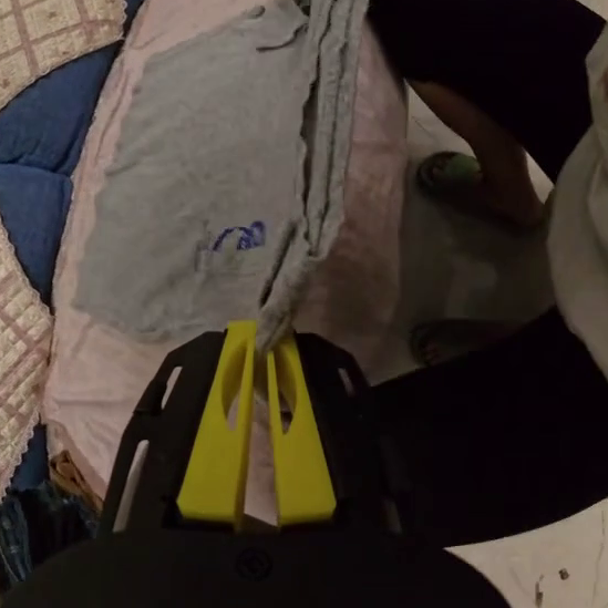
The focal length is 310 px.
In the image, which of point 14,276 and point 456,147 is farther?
point 456,147

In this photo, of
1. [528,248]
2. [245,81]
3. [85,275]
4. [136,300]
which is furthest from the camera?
[528,248]

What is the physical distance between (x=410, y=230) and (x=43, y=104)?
125.8cm

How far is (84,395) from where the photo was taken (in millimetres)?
614

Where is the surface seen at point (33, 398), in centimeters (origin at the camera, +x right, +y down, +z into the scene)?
(-85.8, 29.5, 71.9)

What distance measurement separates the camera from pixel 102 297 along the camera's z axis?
1.949 feet

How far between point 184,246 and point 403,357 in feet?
2.561

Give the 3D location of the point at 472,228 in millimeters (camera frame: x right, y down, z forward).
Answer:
(547, -244, 926)

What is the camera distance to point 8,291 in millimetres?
638

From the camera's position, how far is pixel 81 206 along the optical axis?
71.1 centimetres

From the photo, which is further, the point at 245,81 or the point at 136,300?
the point at 136,300

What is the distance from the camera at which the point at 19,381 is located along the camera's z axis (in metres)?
0.681

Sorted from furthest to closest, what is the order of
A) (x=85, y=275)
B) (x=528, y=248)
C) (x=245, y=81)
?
(x=528, y=248)
(x=85, y=275)
(x=245, y=81)

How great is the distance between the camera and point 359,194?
0.442 m

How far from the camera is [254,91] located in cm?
43.3

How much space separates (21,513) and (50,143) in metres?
1.083

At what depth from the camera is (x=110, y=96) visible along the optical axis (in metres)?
0.717

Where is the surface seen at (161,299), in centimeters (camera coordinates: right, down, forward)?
(-24.7, -1.0, 50.3)

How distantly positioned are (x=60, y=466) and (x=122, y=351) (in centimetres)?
53.0

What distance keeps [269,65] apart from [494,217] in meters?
0.816

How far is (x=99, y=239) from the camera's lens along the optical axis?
24.25 inches

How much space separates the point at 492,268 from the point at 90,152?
1280 millimetres

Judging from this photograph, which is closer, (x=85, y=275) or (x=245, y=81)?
(x=245, y=81)
